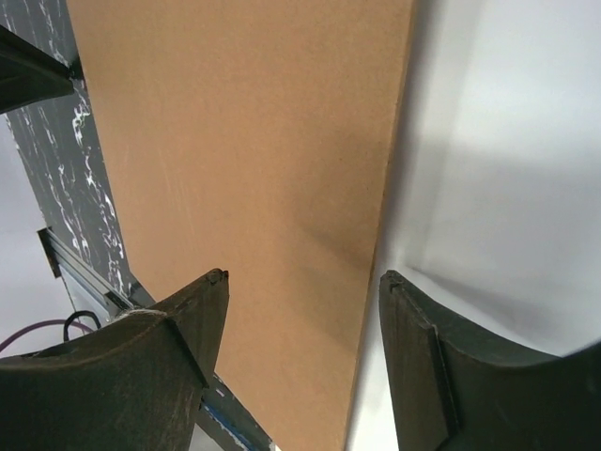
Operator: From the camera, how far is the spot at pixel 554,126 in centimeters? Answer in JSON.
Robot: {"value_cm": 10}
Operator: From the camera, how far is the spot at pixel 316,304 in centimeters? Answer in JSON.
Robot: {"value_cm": 19}
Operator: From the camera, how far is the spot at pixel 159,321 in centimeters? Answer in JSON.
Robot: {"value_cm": 9}
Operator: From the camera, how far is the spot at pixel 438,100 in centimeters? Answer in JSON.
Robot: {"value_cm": 12}
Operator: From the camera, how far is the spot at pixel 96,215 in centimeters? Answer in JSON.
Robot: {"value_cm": 45}
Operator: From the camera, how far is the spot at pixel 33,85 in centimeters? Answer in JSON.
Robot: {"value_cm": 33}
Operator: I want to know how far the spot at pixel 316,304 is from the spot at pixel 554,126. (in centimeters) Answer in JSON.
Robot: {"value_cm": 13}
